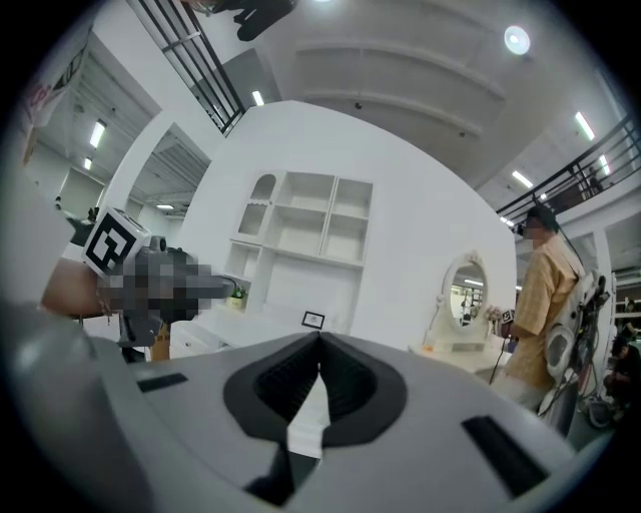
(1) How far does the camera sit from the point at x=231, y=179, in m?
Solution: 1.465 metres, roughly.
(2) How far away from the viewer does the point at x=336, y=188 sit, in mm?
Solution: Looks like 1039 millimetres.
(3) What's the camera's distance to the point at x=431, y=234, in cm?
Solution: That's 115.6 centimetres.
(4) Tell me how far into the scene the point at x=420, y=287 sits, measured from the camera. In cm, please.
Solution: The point at x=420, y=287 sits about 108.5 centimetres away.
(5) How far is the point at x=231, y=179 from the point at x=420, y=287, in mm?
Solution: ~2181 millimetres
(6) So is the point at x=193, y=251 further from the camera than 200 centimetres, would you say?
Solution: no
